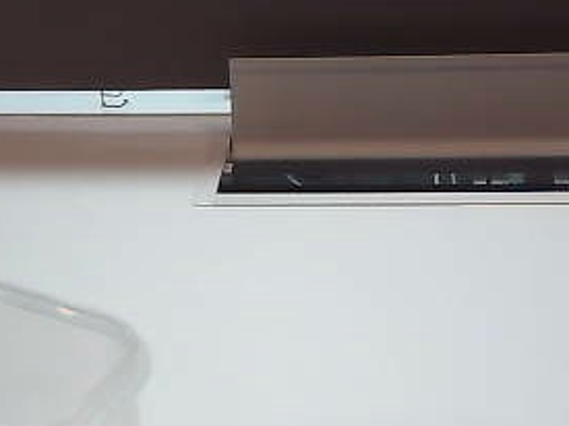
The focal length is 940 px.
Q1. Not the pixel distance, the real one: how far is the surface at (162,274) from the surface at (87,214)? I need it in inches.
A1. Just about 3.5in.

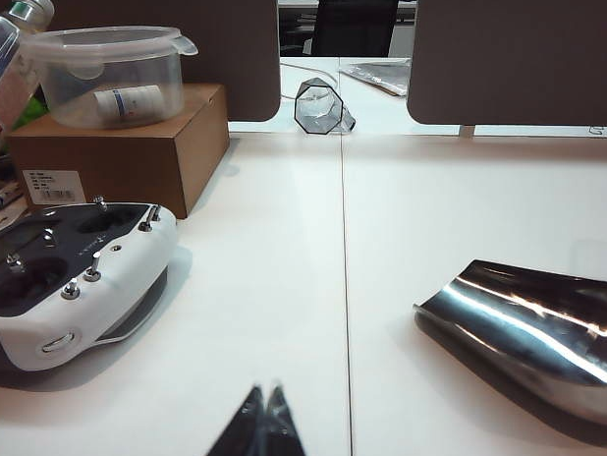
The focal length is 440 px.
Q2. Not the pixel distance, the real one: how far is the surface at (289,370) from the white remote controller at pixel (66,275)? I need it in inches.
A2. Just about 6.2in.

